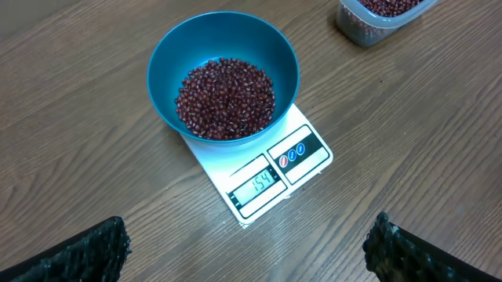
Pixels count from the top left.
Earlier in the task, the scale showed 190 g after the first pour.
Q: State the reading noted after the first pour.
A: 190 g
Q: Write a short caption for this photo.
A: Bowl of dark red beans on a kitchen scale
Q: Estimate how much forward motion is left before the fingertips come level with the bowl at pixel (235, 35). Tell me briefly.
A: 28.7 cm ahead.
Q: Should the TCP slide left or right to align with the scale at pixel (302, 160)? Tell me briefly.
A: Right, judging by the image.
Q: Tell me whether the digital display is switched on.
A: Yes, the display is lit and showing digits.
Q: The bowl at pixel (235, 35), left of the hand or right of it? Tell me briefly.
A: Left.
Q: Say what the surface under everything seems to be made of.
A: It seems to be made of wood or a wood-look material.
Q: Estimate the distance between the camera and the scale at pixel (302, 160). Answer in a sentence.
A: I'd say 33.6 cm.
